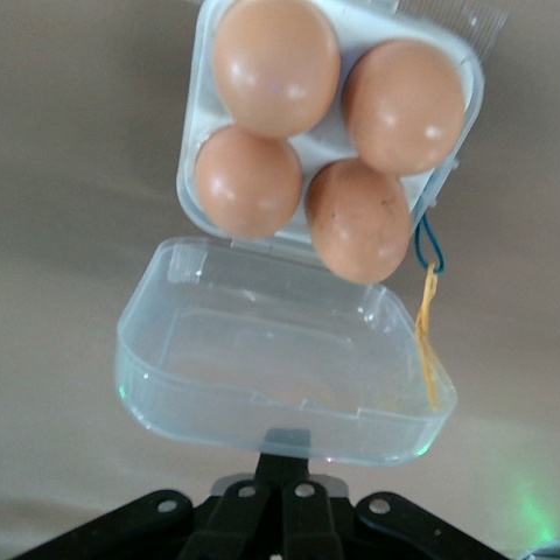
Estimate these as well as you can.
1. Suppose someone exchanges the positions of the smooth orange-tan egg located at (403, 96) and the topmost egg located at (277, 49); where would the topmost egg located at (277, 49) sit relative to the smooth orange-tan egg located at (403, 96) in the photo, left or right?
[1] right
[2] left
[1] right
2. If a tool sweeps the smooth orange-tan egg located at (403, 96) leftward in the camera image, does the smooth orange-tan egg located at (403, 96) get closer to the topmost egg located at (277, 49)?
[1] yes
[2] no
[1] yes
